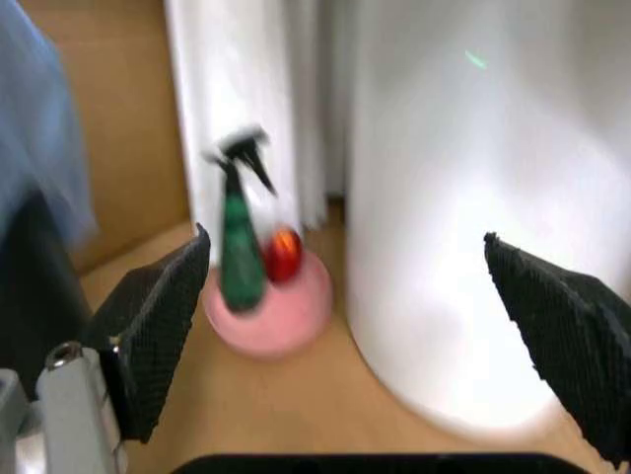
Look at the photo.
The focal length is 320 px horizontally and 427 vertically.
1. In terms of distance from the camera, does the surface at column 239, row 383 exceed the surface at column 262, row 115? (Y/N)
N
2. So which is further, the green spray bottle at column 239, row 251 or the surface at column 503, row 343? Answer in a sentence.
From the camera's viewpoint, the farther of the green spray bottle at column 239, row 251 and the surface at column 503, row 343 is the green spray bottle at column 239, row 251.
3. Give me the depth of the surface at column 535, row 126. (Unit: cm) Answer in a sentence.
Relative to the camera, the surface at column 535, row 126 sits at a depth of 25.7cm.
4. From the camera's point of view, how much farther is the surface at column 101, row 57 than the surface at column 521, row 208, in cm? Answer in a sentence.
Subtracting the depth of the surface at column 521, row 208 from that of the surface at column 101, row 57 gives 27.7cm.
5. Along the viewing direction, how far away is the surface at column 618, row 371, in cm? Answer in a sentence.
The range from the camera to the surface at column 618, row 371 is 6.9cm.
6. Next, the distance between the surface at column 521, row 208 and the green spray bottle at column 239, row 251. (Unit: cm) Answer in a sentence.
The 3D distance between the surface at column 521, row 208 and the green spray bottle at column 239, row 251 comes to 38.7cm.
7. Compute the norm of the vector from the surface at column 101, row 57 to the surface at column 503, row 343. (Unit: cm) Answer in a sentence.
The distance separating the surface at column 101, row 57 and the surface at column 503, row 343 is roughly 70.2cm.
